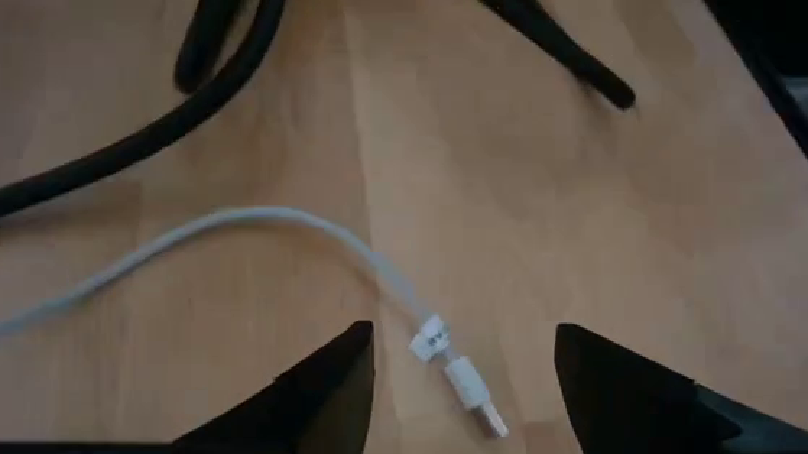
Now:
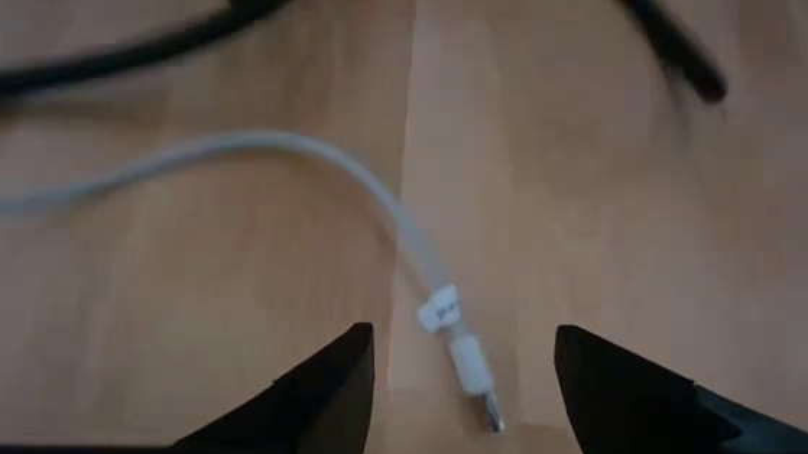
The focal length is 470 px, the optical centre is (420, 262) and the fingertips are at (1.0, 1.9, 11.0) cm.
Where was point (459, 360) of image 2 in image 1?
[455, 380]
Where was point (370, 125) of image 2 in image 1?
[329, 182]
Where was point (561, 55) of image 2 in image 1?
[489, 88]
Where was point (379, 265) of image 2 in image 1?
[367, 309]
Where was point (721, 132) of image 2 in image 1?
[638, 130]
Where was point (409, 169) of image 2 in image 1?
[374, 217]
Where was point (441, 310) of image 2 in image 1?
[431, 338]
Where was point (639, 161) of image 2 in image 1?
[575, 169]
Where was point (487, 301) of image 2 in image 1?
[470, 322]
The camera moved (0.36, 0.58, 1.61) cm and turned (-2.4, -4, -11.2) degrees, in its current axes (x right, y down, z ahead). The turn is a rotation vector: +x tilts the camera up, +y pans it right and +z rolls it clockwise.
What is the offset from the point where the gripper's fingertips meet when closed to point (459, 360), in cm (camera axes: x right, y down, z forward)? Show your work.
In image 1: (455, 380)
Lens distortion: small
Without the rotation = (455, 380) rotated by (2.4, 4, 11.2) degrees = (466, 368)
Shift in y = 368 - 360 = 8 px, too small to triangulate
Depth ≈ 14.7 cm
Right of the camera = (x - centre x) * depth / focal length = (459 - 420) * 14.7 / 470 = 1.2 cm
Down from the camera = (y - centre y) * depth / focal length = (360 - 262) * 14.7 / 470 = 3.1 cm
From the fingertips = (right, down, depth) - fingertips = (1.2, 3.1, 14.7) - (1.0, 1.9, 11.0) = (0.2, 1.2, 3.7) cm
Would the fingertips close on that exact spot? no
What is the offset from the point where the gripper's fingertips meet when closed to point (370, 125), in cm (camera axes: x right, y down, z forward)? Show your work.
In image 1: (329, 182)
Lens distortion: small
Without the rotation = (329, 182) rotated by (2.4, 4, 11.2) degrees = (381, 150)
Shift in y = 150 - 125 = 25 px
Pixels from centre = 150 - 262 = -112 px
Depth = (focal length * move down - pixels from centre * move ahead) / shift = (470 * 0.58 - (-112) * 1.61) / 25 = (272.6 - (-180.32)) / 25 = 452.92 / 25 = 18.1 cm
Right of the camera = (x - centre x) * depth / focal length = (370 - 420) * 18.1 / 470 = -1.9 cm
Down from the camera = (y - centre y) * depth / focal length = (125 - 262) * 18.1 / 470 = -5.3 cm
From the fingertips = (right, down, depth) - fingertips = (-1.9, -5.3, 18.1) - (1.0, 1.9, 11.0) = (-2.9, -7.2, 7.1) cm
Would the fingertips close on that exact spot? no
